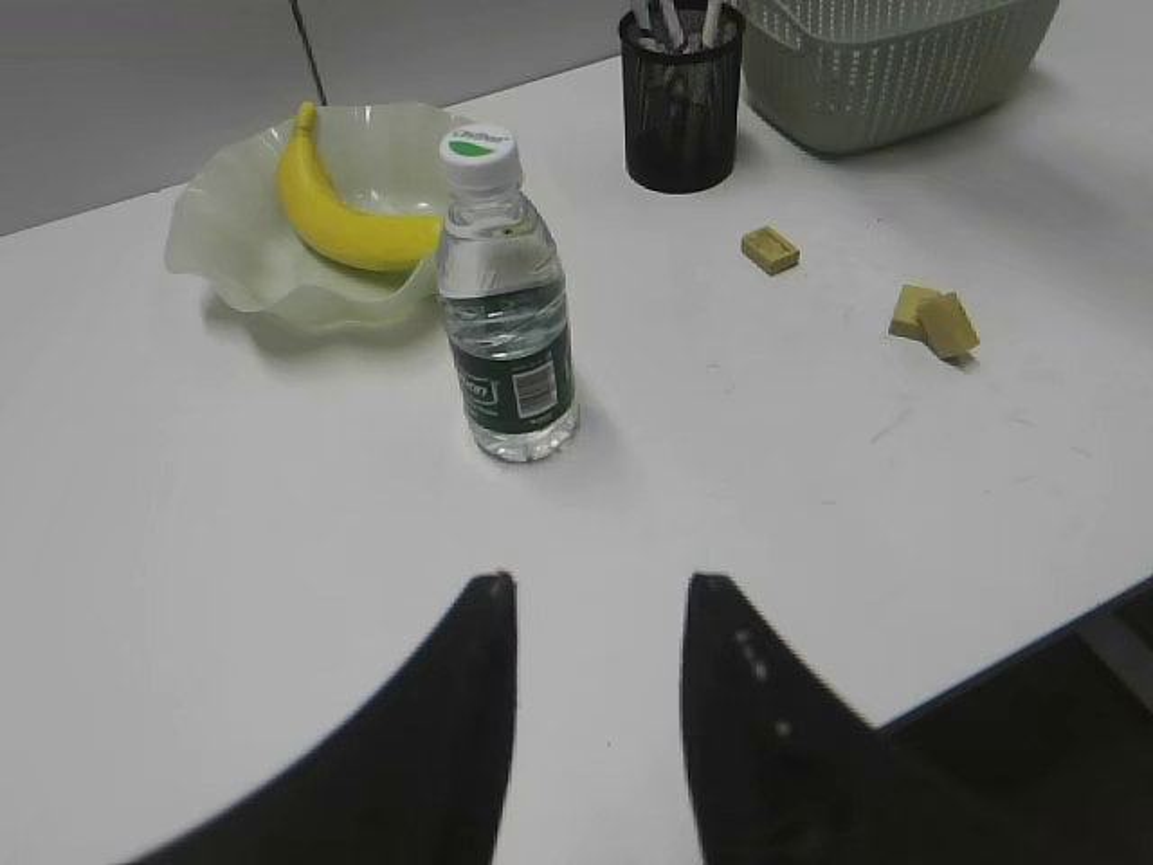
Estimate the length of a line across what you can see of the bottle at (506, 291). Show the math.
Actual span ≈ 5.5 cm
Edges: (442, 304), (564, 280)
Apparent span = √((564 - 442)² + (304 - 280)²) = 124 px
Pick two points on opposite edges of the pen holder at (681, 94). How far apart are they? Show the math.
Actual span ≈ 7.4 cm
Edges: (624, 96), (737, 96)
Apparent span = 737 - 624 = 113 px
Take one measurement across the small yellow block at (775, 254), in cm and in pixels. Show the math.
Actual span ≈ 3.6 cm
Edges: (748, 232), (791, 267)
Apparent span = √((791 - 748)² + (267 - 232)²) = 55 px
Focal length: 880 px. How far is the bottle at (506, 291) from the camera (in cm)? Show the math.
Depth = focal length · actual span / apparent span = 880 · 5.5 / 124 = 39.0 cm
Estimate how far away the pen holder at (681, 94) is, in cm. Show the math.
Depth = focal length · actual span / apparent span = 880 · 7.4 / 113 = 57.6 cm
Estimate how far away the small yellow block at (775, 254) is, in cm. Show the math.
Depth = focal length · actual span / apparent span = 880 · 3.6 / 55 = 57.6 cm
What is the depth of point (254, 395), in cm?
50.5
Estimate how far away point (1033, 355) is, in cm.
48.2
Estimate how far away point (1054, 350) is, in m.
0.48
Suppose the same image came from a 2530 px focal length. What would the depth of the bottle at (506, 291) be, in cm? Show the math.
Depth = focal length · actual span / apparent span = 2530 · 5.5 / 124 = 112.2 cm
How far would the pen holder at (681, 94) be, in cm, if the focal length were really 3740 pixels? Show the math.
Depth = focal length · actual span / apparent span = 3740 · 7.4 / 113 = 244.9 cm
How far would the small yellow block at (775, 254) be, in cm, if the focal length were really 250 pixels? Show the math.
Depth = focal length · actual span / apparent span = 250 · 3.6 / 55 = 16.4 cm
